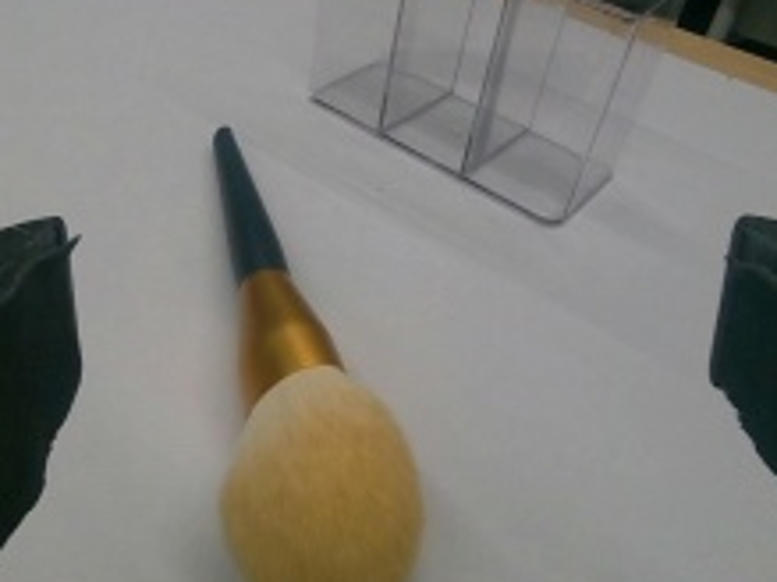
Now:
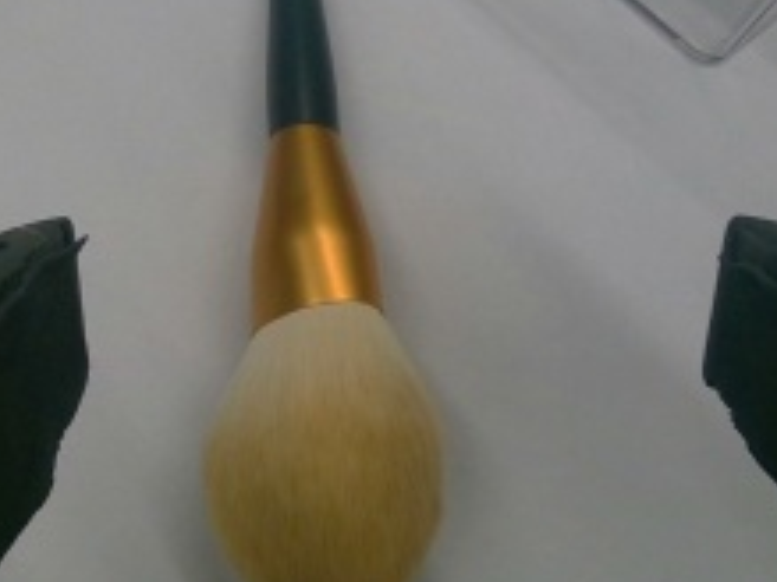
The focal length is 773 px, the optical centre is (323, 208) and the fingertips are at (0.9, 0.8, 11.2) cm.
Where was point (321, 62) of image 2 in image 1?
[269, 234]
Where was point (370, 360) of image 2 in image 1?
[350, 389]
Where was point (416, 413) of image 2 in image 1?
[390, 422]
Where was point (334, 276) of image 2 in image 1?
[308, 355]
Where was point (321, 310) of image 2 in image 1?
[303, 371]
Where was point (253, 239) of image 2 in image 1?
[237, 353]
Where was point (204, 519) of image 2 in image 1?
[219, 550]
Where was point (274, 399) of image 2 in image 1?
[279, 428]
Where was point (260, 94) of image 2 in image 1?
[224, 264]
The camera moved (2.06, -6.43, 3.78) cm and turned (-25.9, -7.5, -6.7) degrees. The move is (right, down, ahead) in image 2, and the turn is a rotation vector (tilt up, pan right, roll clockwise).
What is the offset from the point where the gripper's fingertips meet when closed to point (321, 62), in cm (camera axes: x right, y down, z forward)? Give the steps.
In image 1: (269, 234)
Lens distortion: small
Corrected for the turn = (269, 234) rotated by (25.9, 7.5, 6.7) degrees = (391, -136)
Parallax in y = -136 - 62 = -198 px
Pixels from centre = -136 - 208 = -344 px
Depth = (focal length * move down - pixels from centre * move ahead) / parallax = (773 * (-6.43) - (-344) * 3.78) / (-198) = (-4970.39 - (-1300.32)) / (-198) = -3670.07 / (-198) = 18.5 cm
Right of the camera = (x - centre x) * depth / focal length = (321 - 323) * 18.5 / 773 = 0.0 cm
Down from the camera = (y - centre y) * depth / focal length = (62 - 208) * 18.5 / 773 = -3.5 cm
Offset = (right, down, depth) - fingertips = (0.0, -3.5, 18.5) - (0.9, 0.8, 11.2) = (-0.9, -4.3, 7.3) cm
Is that point where the fingertips would close? no
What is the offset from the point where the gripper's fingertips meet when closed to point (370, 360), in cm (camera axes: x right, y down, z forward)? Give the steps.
In image 1: (350, 389)
Lens distortion: small
Corrected for the turn = (350, 389) rotated by (25.9, 7.5, 6.7) degrees = (453, 42)
Parallax in y = 42 - 360 = -318 px
Pixels from centre = 42 - 208 = -166 px
Depth = (focal length * move down - pixels from centre * move ahead) / parallax = (773 * (-6.43) - (-166) * 3.78) / (-318) = (-4970.39 - (-627.48)) / (-318) = -4342.91 / (-318) = 13.7 cm
Right of the camera = (x - centre x) * depth / focal length = (370 - 323) * 13.7 / 773 = 0.8 cm
Down from the camera = (y - centre y) * depth / focal length = (360 - 208) * 13.7 / 773 = 2.7 cm
Offset = (right, down, depth) - fingertips = (0.8, 2.7, 13.7) - (0.9, 0.8, 11.2) = (-0.1, 1.9, 2.5) cm
Is that point where the fingertips would close? no
